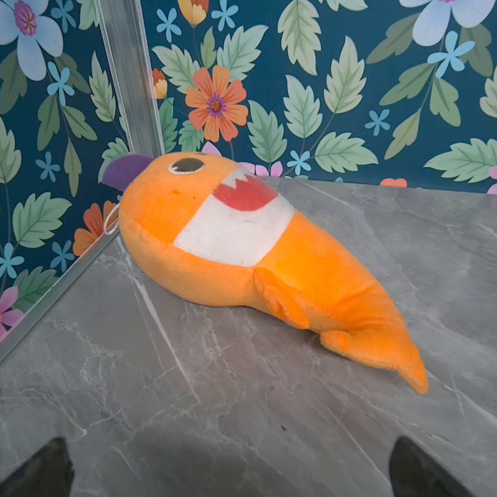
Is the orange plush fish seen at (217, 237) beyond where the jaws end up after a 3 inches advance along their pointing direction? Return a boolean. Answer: True
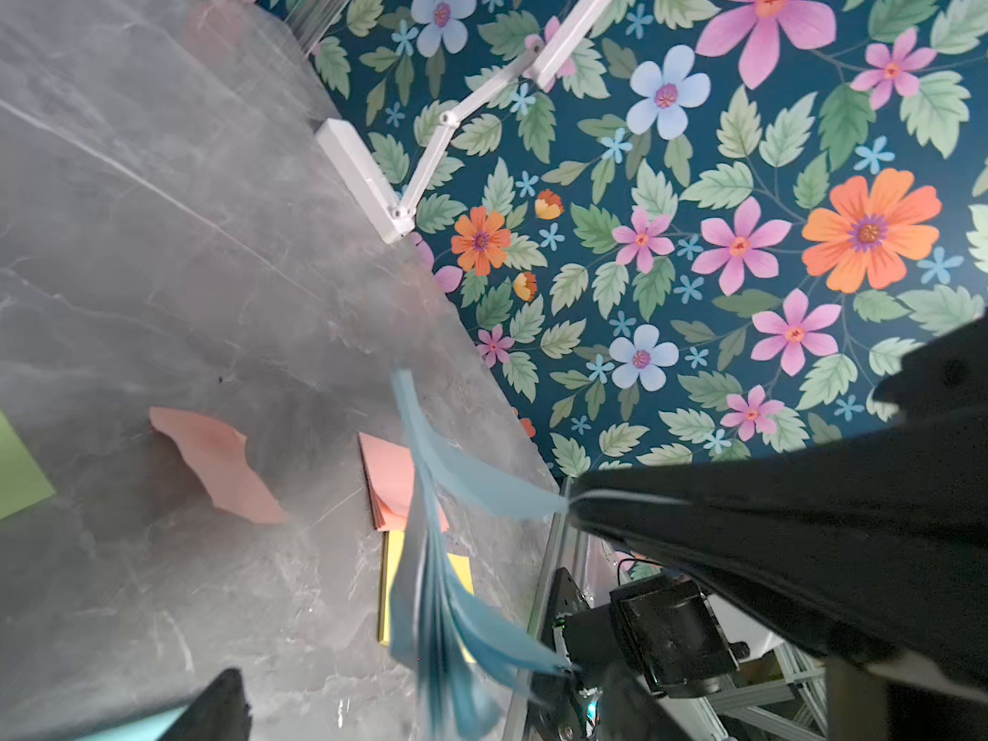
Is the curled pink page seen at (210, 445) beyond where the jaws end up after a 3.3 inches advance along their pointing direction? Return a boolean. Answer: True
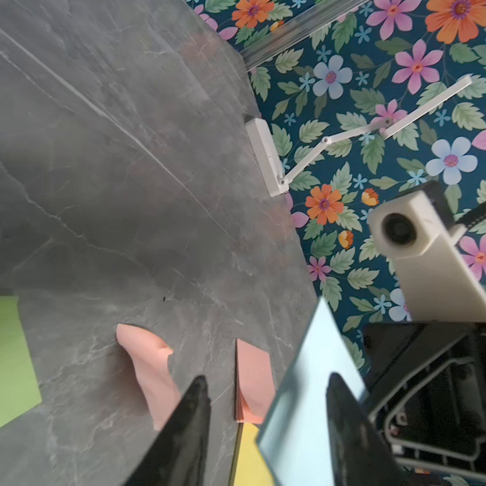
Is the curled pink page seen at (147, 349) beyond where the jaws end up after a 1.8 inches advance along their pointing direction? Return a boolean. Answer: True
